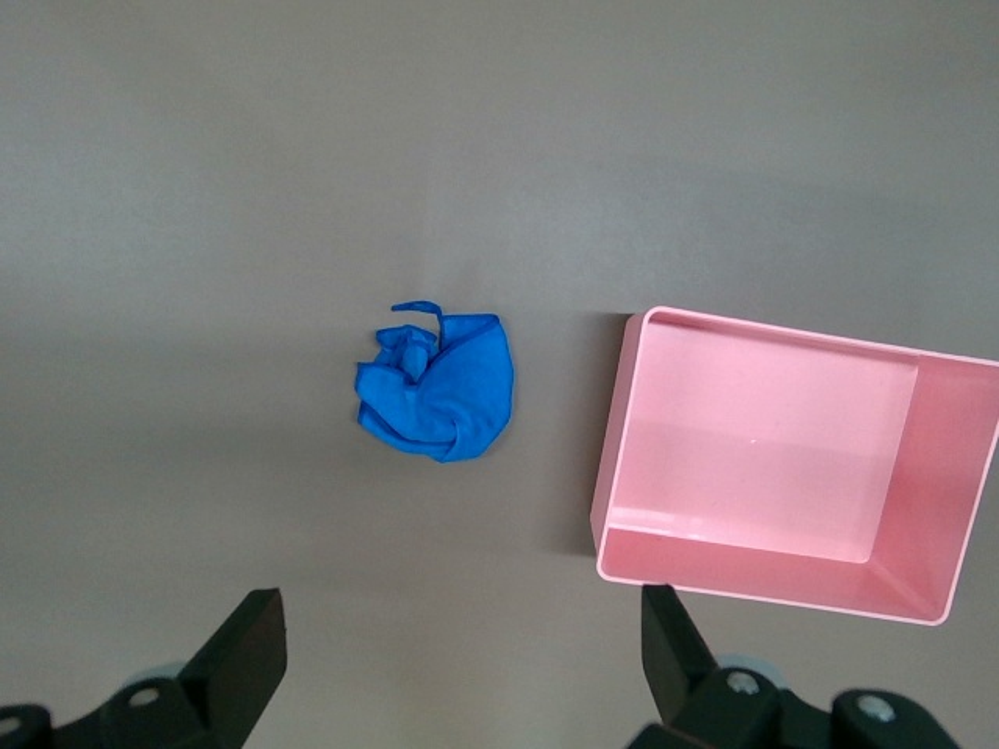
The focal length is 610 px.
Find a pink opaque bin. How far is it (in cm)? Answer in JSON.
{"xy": [785, 467], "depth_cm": 61.7}
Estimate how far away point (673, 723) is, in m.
0.094
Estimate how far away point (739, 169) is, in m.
0.575
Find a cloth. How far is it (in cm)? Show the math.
Pixel: (434, 397)
Opposite edges: (357, 366), (510, 396)
Size in the image = √((510 − 357)² + (396 − 366)²) = 156 px
Real size ≈ 15.2 cm
Depth = focal length × real size ÷ size in the image = 610 × 15.2 ÷ 156 = 59.4 cm
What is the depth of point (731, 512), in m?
0.624
